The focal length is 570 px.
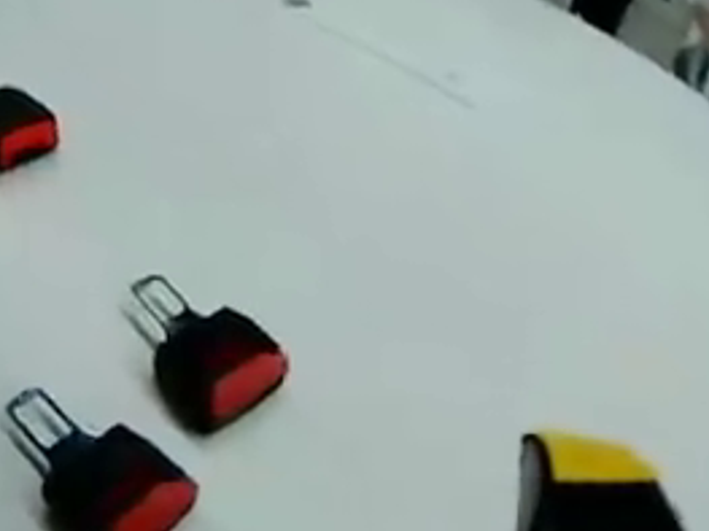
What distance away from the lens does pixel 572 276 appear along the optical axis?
0.418 meters

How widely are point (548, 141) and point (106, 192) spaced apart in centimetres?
43.5

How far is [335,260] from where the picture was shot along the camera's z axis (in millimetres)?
354

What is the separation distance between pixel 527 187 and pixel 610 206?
0.102 m

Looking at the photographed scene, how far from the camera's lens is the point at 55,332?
0.255 metres

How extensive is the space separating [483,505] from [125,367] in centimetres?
19.3

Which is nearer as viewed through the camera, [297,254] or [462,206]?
[297,254]

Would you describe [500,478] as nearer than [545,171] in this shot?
Yes

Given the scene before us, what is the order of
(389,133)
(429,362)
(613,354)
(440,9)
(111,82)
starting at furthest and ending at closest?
1. (440,9)
2. (389,133)
3. (111,82)
4. (613,354)
5. (429,362)

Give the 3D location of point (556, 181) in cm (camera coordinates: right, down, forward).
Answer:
(19.2, -7.0, 50.7)

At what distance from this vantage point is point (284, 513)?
23.7cm

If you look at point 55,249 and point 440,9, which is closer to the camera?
point 55,249

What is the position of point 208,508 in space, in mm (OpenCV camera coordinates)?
(-56, 106, 227)

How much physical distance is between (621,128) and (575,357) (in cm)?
42.3

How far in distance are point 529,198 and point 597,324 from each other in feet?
0.437

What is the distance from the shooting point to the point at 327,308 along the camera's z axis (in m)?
0.326

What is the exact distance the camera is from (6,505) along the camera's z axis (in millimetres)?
192

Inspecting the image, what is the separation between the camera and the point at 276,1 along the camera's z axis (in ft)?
2.066

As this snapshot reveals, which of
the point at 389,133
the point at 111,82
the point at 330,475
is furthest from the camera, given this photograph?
the point at 389,133

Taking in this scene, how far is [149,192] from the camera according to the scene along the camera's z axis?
343 millimetres

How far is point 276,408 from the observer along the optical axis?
27.2cm

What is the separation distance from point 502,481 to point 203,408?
16.1cm

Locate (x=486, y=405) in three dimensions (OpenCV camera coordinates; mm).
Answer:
(78, 79, 312)
